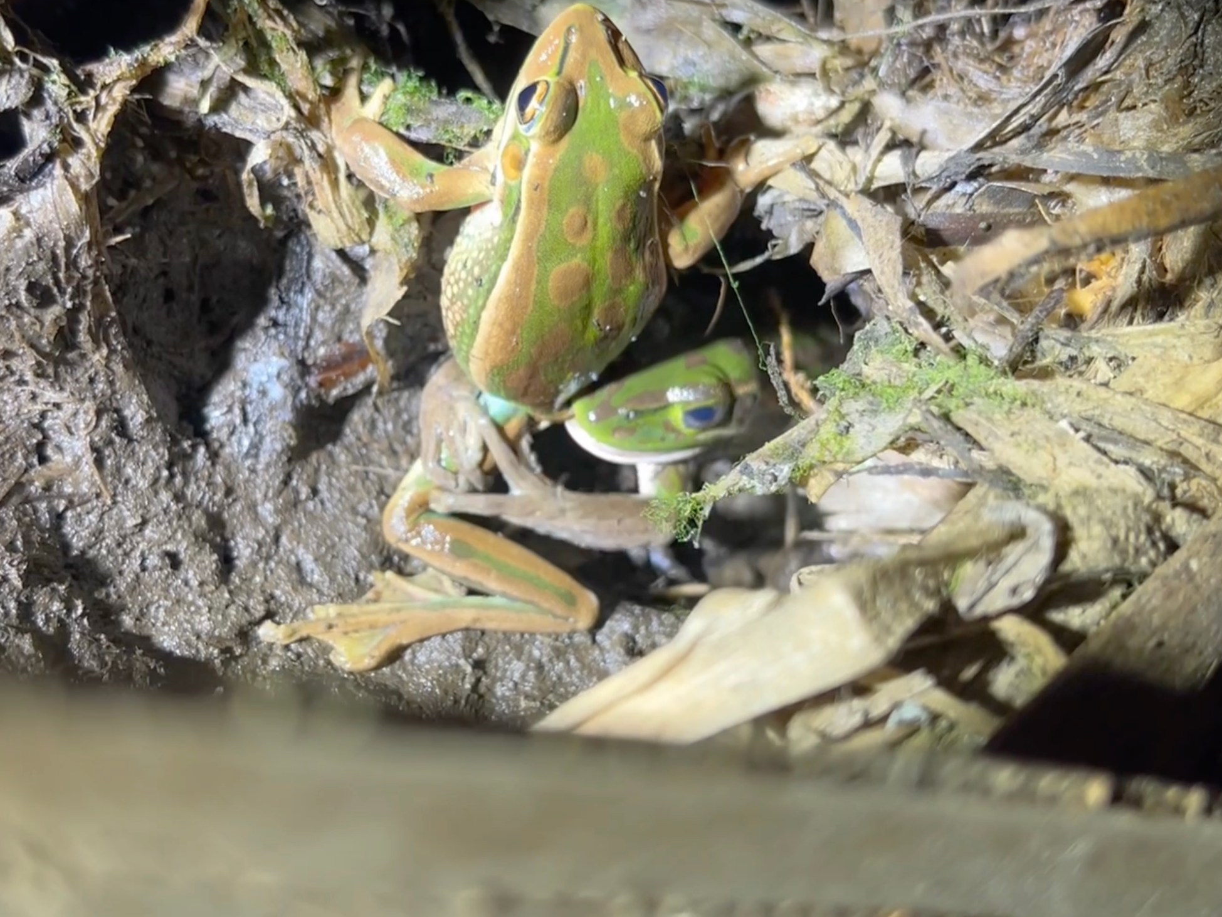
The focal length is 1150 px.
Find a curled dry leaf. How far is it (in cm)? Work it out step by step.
Pixel: (797, 636)
Edge pixels: (544, 729), (1027, 534)
Size in the image = sqrt((1027 - 544)^2 + (729 - 534)^2) = 521 px
Real size ≈ 8.0 cm
Depth = focal length * real size / size in the image = 1150 * 8.0 / 521 = 17.7 cm
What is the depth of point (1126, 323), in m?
0.251
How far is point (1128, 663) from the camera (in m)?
0.204
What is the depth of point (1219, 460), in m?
0.231
